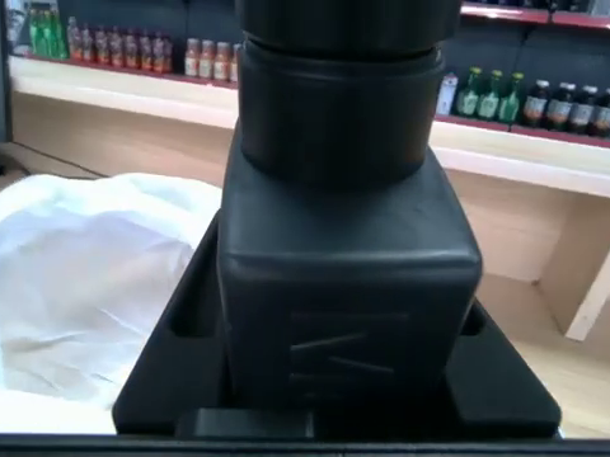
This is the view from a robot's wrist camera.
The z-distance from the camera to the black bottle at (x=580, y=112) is 160.1 centimeters.
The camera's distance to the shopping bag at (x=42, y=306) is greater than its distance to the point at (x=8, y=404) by 9.5 centimeters.
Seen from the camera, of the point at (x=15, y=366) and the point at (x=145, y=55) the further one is the point at (x=145, y=55).
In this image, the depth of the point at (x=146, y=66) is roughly 180.3 centimeters.
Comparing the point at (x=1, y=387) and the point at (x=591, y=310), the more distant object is the point at (x=591, y=310).
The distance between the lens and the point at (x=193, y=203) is 40.2 centimeters.
